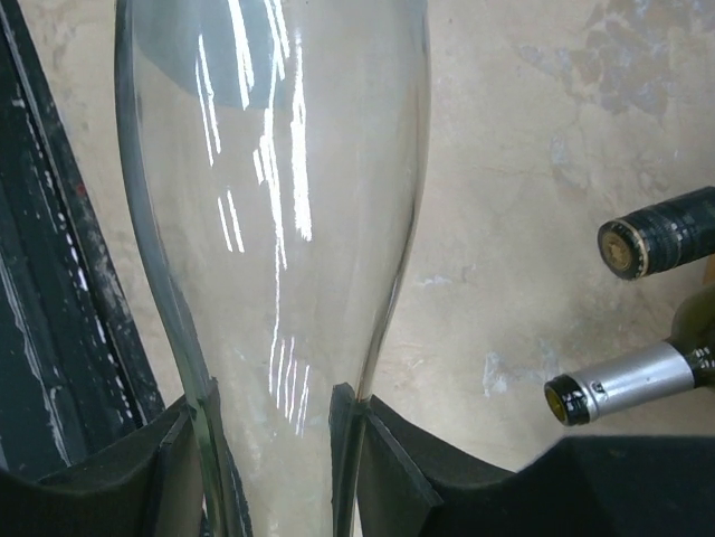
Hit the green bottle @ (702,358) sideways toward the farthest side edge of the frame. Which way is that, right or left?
Left
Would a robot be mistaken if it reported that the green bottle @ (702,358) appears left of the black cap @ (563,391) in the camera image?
Yes
